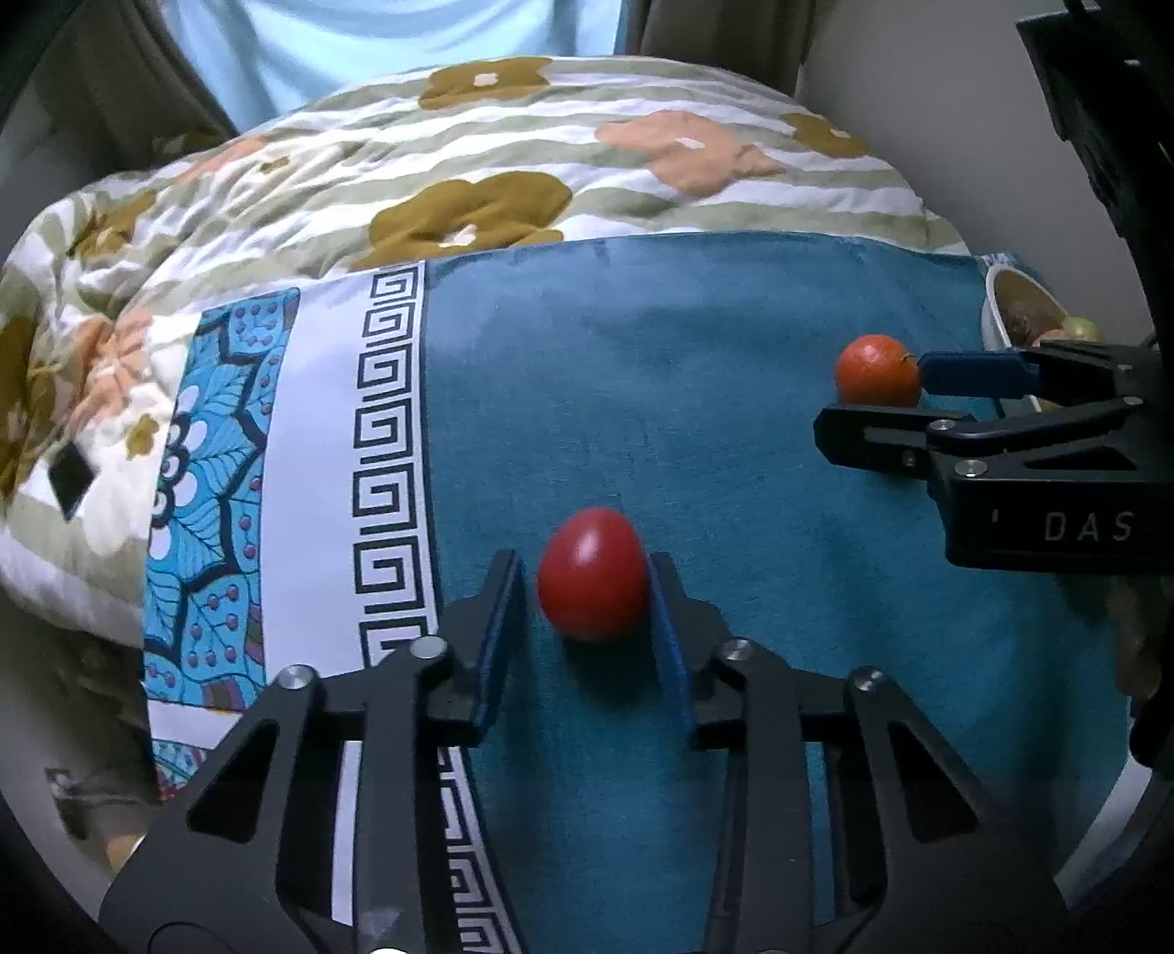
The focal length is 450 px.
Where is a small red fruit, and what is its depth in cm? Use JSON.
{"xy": [593, 571], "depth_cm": 10.5}
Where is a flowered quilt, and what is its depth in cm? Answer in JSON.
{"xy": [523, 150], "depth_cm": 53.6}
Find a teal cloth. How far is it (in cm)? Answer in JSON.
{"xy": [658, 379], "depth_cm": 15.9}
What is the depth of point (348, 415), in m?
0.145
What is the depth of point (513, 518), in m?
0.133
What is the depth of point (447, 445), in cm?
14.3
